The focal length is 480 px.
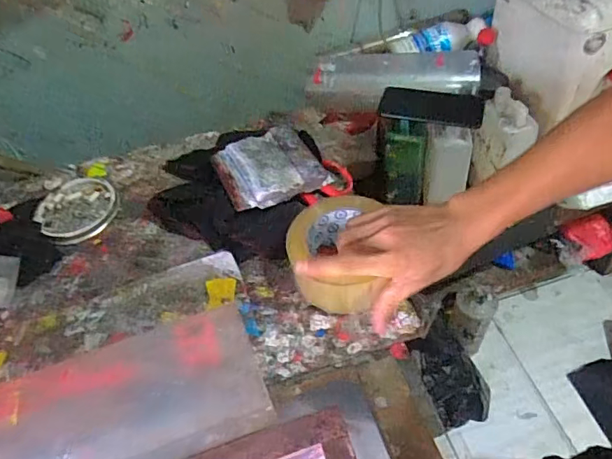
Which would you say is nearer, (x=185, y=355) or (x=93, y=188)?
(x=185, y=355)

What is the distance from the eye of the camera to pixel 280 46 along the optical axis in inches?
39.67

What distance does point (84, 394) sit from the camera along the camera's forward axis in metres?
0.396

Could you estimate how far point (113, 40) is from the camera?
89.5 cm

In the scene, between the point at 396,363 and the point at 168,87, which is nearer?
the point at 396,363

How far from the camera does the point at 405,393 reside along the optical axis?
0.438 metres

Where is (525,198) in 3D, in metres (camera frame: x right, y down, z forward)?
(0.193, -0.027, 0.420)

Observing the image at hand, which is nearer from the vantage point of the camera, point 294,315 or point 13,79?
point 294,315

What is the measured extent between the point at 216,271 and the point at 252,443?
20.1 cm

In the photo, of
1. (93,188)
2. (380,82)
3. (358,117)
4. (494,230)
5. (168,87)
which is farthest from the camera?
(168,87)

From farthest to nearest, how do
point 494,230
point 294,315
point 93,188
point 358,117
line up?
point 358,117 → point 93,188 → point 294,315 → point 494,230

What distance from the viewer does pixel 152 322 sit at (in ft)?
1.664

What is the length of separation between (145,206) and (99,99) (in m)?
0.459

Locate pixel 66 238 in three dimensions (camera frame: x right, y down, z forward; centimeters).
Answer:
(-28.8, 1.1, 59.4)

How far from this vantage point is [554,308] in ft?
3.884

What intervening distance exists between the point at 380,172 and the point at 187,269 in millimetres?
450

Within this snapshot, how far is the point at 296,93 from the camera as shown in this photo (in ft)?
3.477

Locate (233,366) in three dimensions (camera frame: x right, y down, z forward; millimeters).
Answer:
(-66, 125, 443)

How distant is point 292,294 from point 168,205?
0.220m

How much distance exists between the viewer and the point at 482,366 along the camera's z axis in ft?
3.578

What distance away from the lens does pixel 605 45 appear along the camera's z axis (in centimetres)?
73.2

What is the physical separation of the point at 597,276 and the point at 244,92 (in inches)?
38.29

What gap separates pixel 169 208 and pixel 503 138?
530 millimetres
